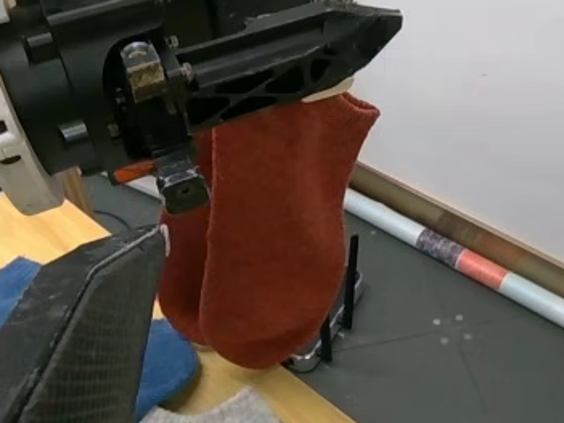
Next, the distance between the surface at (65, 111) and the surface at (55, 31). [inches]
0.8 inches.
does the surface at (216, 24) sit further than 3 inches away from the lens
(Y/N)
Y.
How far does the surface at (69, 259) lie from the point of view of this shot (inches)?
3.4 inches.
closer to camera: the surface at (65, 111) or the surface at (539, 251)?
The surface at (65, 111).
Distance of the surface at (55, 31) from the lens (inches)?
5.9 inches.
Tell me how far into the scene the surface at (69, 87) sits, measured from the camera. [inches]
6.2 inches.
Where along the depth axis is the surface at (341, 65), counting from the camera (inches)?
6.9 inches.
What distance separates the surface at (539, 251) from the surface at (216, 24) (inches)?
39.4 inches.
